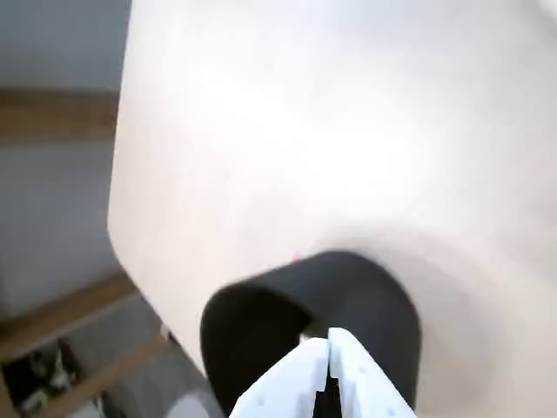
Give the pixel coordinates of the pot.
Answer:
[374,304]

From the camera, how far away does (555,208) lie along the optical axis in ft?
0.504
